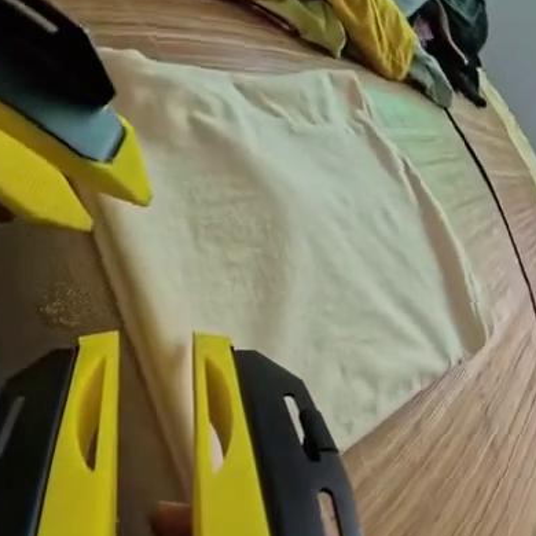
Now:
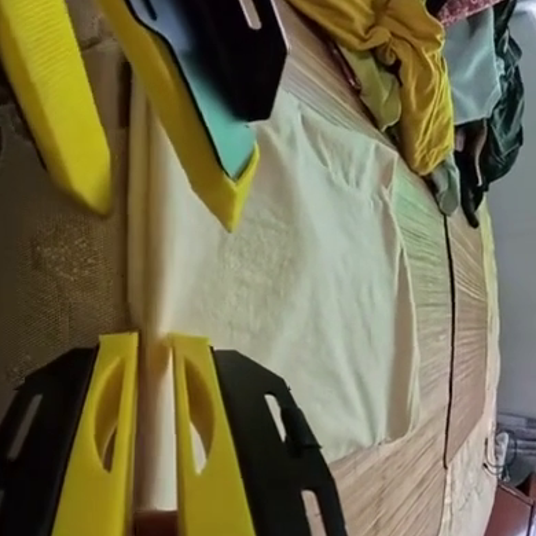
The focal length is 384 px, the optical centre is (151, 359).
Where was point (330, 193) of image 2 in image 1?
[296, 141]
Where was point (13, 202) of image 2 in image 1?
[9, 278]
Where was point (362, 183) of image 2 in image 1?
[331, 116]
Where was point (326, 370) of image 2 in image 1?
[362, 311]
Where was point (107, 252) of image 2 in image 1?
[94, 288]
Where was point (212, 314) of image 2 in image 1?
[211, 303]
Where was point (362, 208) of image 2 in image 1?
[341, 140]
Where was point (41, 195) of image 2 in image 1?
[28, 263]
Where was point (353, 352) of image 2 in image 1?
[389, 282]
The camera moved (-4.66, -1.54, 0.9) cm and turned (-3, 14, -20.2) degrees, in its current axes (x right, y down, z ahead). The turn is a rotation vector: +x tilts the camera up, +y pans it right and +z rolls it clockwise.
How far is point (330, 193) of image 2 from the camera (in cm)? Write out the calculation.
In image 1: (296, 141)
Lens distortion: too large to triangulate
Depth ~ 31.6 cm
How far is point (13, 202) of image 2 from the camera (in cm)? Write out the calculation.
In image 1: (9, 278)
Lens distortion: too large to triangulate
Depth ~ 22.5 cm
